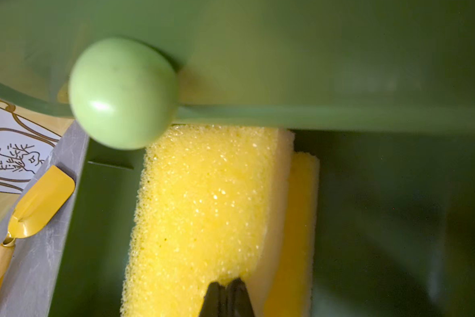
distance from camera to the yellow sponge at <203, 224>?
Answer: about 10.8 cm
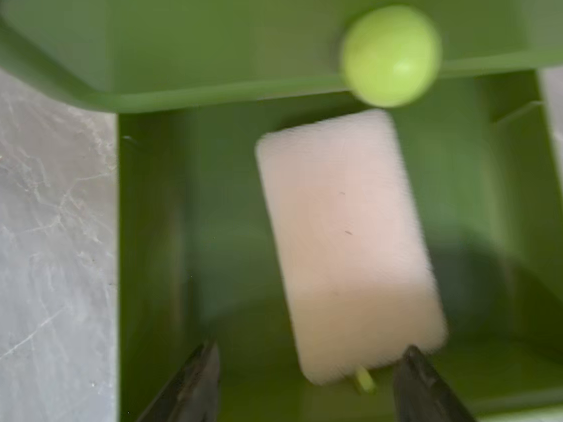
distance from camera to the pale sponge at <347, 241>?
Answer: about 16.2 cm
